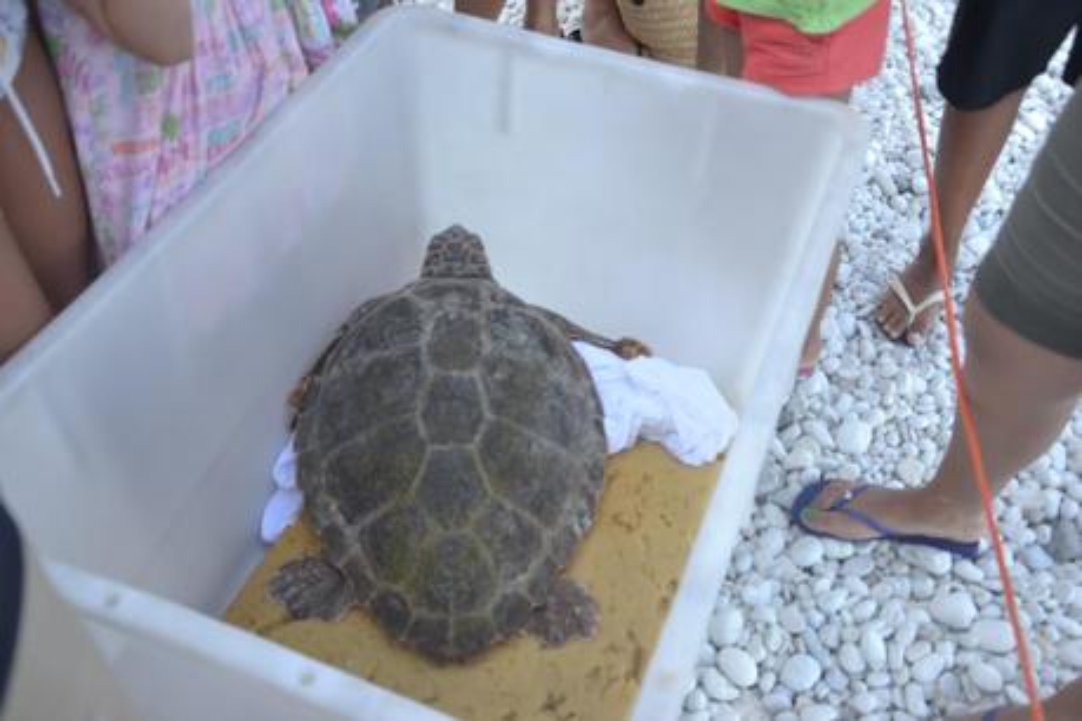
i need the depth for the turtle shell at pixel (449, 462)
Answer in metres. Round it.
1.78 m
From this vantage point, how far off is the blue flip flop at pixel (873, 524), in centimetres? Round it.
204 cm
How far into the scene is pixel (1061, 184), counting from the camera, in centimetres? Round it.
153 cm
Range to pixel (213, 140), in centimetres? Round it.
185 cm
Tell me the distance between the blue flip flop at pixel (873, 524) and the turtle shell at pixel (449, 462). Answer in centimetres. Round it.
64 cm
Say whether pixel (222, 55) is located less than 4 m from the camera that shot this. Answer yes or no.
yes
